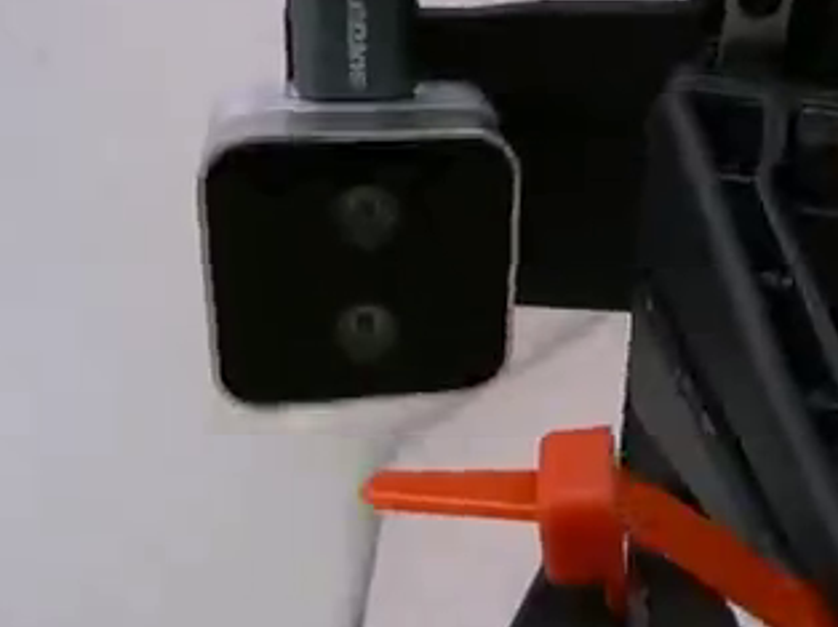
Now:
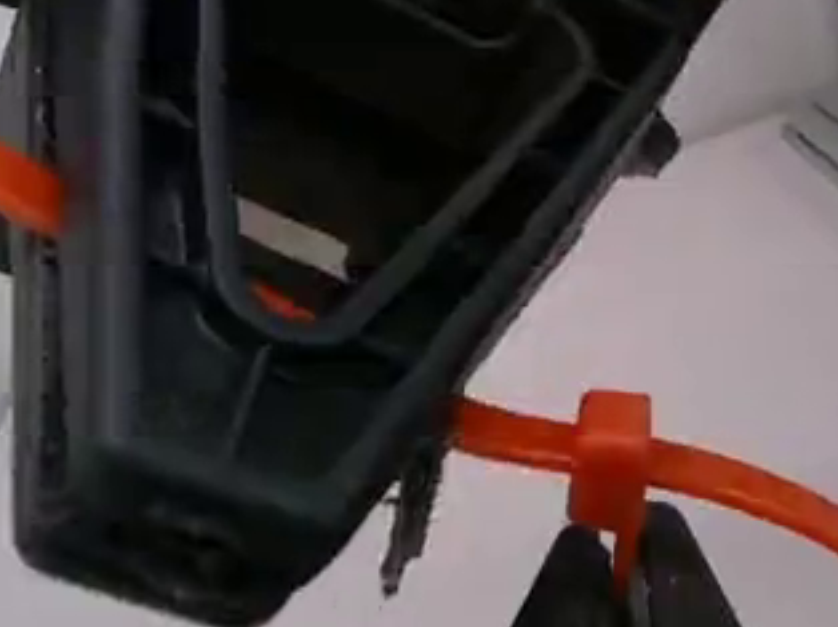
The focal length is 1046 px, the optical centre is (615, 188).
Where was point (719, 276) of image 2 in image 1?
out of view
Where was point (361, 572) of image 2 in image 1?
hidden
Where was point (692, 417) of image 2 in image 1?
out of view
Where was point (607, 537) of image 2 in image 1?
on the gripper
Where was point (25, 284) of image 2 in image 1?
on the gripper
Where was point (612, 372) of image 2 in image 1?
out of view
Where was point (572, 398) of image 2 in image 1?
out of view
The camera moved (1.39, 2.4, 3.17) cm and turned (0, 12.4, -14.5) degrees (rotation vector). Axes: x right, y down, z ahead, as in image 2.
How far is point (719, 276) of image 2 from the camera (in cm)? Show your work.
Same point in image 1: out of view, so can't triangulate
Depth ≈ 73.3 cm
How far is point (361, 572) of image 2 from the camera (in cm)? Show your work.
Same point in image 1: hidden, so can't triangulate
Depth ≈ 54.7 cm
